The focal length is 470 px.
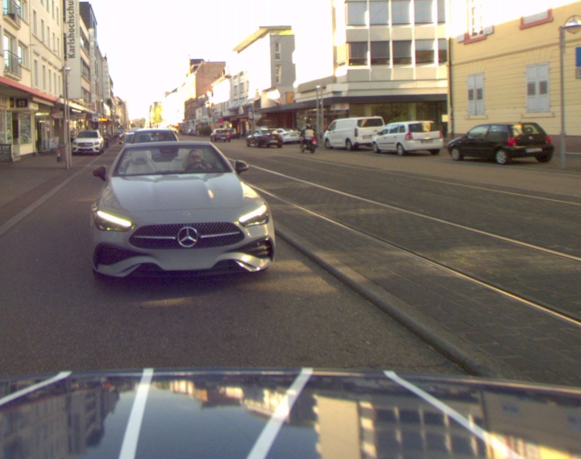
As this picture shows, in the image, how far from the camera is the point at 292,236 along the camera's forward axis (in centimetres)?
716

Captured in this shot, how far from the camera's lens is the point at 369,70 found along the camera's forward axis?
128 feet

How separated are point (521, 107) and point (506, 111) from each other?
2.82ft

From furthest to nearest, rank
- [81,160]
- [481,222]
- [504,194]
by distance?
1. [81,160]
2. [504,194]
3. [481,222]

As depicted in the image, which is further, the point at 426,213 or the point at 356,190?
the point at 356,190

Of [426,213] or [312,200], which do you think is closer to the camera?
[426,213]

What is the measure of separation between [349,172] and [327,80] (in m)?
27.8

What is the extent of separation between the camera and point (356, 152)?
2885 cm

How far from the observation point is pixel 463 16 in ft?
83.8

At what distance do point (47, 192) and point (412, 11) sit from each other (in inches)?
1401

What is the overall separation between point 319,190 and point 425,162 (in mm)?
10684

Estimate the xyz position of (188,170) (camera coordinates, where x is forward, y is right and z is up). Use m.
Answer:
(6.70, -1.48, 0.82)

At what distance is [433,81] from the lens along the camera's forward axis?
4044cm

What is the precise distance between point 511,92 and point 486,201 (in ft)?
50.3

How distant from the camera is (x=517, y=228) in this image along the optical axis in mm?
8097

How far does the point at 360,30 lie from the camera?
1503 inches

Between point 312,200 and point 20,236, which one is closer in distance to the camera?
point 20,236

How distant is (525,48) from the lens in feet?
74.0

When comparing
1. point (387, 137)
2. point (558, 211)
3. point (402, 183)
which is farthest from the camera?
point (387, 137)

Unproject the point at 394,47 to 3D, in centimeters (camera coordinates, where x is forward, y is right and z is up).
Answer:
(3925, 793, 1451)

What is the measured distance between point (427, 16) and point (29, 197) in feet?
121

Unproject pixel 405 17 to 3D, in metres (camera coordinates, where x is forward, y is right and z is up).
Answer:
(38.98, 8.80, 16.80)

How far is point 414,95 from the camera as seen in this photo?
3870cm
